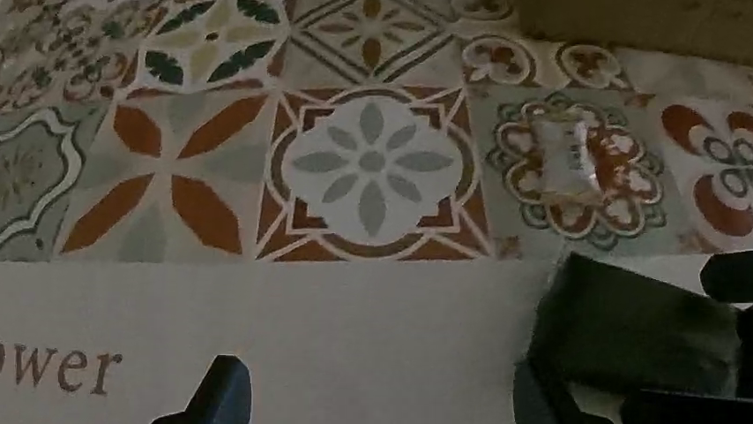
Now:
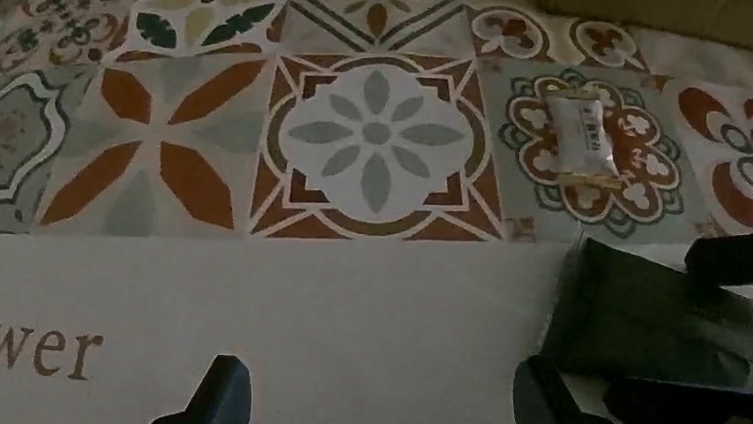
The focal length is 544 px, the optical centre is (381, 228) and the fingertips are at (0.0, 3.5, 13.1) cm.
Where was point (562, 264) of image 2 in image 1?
[547, 278]
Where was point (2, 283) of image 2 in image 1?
[25, 308]
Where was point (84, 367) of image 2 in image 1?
[104, 383]
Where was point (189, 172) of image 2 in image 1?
[198, 202]
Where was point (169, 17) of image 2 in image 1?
[176, 54]
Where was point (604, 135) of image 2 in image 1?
[587, 155]
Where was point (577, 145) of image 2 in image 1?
[561, 165]
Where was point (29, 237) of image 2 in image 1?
[50, 264]
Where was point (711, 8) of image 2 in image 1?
[695, 24]
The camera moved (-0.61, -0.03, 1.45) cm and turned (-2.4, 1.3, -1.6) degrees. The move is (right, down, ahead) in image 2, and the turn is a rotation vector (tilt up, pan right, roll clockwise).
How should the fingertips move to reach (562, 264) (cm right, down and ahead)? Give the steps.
Same point in image 1: (547, 278)
Lens distortion: small
With the camera's turn undone = (547, 278) rotated by (2.4, -1.3, 1.6) degrees = (532, 259)
Shift in x = 532 - 562 = -30 px
Pixels from centre = 532 - 381 = 151 px
Depth = (focal length * move right - pixels from centre * move ahead) / shift = (544 * (-0.61) - 151 * 1.45) / (-30) = (-331.84 - 218.95) / (-30) = -550.79 / (-30) = 18.4 cm
Right of the camera: about 6.4 cm
Down from the camera: about 1.3 cm
Offset = (right, down, depth) - fingertips = (6.4, 1.3, 18.4) - (0.0, 3.5, 13.1) = (6.4, -2.2, 5.3) cm
Between the fingers? no
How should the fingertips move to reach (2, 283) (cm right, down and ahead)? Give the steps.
Same point in image 1: (25, 308)
Lens distortion: too large to triangulate
Depth by eye: about 16.8 cm
Right of the camera: about -14.3 cm
Down from the camera: about 2.1 cm
Offset = (right, down, depth) - fingertips = (-14.3, 2.1, 16.8) - (0.0, 3.5, 13.1) = (-14.3, -1.4, 3.7) cm
Between the fingers? no
